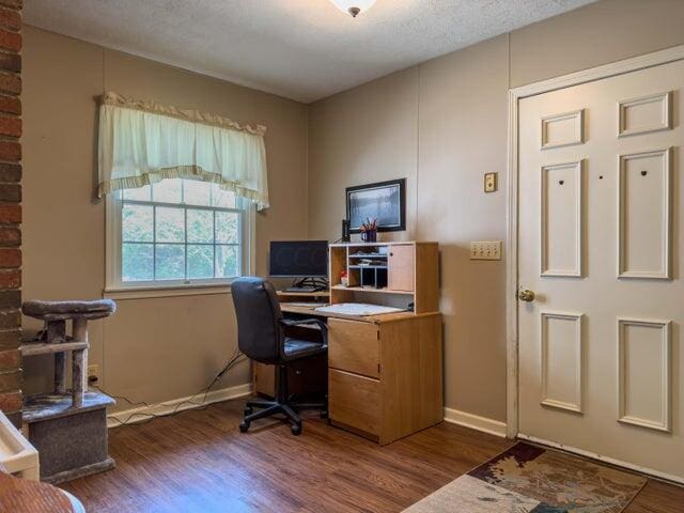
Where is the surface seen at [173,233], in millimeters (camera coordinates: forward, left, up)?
(3303, 1199, 164)

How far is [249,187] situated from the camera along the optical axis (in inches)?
143

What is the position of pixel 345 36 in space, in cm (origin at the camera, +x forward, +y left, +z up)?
(285, -2, 135)

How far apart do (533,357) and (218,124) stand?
8.81ft

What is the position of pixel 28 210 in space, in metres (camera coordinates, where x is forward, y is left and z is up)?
(2.68, 1.81, 0.27)

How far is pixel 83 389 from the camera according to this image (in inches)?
95.3

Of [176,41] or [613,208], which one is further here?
[176,41]

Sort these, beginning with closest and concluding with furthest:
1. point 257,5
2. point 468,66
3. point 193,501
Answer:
1. point 193,501
2. point 257,5
3. point 468,66

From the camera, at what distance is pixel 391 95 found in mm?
3445

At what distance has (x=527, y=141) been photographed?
8.95 feet

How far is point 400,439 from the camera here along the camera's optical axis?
9.09ft

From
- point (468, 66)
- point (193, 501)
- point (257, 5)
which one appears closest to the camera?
point (193, 501)

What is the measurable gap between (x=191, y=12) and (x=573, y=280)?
2570 mm

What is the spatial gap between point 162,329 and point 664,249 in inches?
118

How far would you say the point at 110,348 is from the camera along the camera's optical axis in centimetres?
298

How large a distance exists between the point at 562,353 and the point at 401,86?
82.9 inches

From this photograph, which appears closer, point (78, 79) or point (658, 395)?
point (658, 395)

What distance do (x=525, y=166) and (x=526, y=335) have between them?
99 cm

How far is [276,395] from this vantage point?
10.6 ft

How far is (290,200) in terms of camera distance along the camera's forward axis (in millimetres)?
4012

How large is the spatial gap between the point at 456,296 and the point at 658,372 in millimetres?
1153

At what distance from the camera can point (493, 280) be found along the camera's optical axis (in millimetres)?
2863
